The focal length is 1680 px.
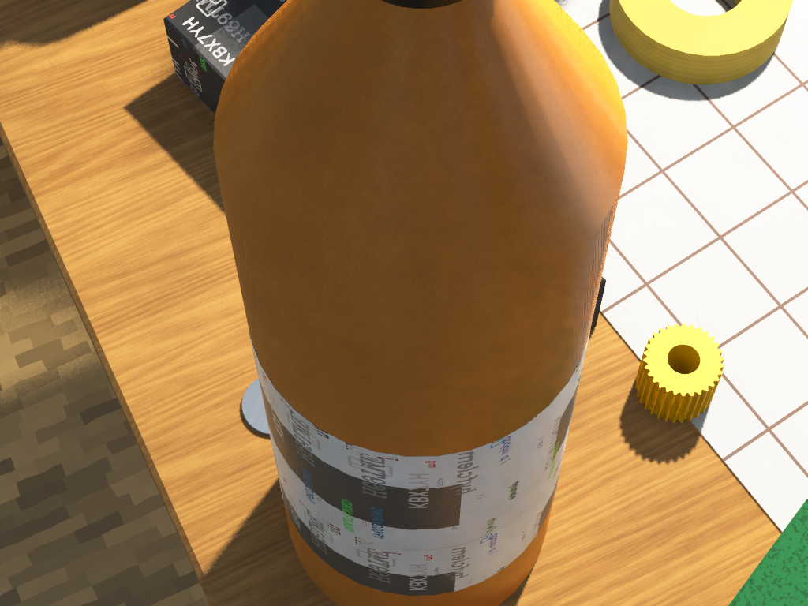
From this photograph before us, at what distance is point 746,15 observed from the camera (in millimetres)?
629

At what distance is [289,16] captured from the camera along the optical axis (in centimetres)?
32.9

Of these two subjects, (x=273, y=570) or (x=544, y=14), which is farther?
(x=273, y=570)

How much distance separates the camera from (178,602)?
4.266 ft

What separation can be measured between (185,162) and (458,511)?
0.231m

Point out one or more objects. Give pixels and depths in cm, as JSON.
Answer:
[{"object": "gear", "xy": [678, 372], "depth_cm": 58.4}]

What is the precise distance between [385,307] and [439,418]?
0.056 meters

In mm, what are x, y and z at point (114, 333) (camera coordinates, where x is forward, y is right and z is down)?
(593, -102, 11)

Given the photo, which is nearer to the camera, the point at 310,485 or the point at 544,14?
the point at 544,14

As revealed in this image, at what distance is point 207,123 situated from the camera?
63.2cm

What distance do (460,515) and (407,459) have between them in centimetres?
4.7

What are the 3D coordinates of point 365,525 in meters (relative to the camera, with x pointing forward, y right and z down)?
(0.459, -0.010, 0.061)

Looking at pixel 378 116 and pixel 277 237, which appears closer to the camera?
pixel 378 116

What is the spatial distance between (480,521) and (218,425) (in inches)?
5.80

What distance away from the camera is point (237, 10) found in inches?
24.03

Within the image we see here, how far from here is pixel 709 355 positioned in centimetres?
56.2

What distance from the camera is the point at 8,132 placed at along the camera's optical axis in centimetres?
63.1

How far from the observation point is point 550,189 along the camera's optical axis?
13.02 inches
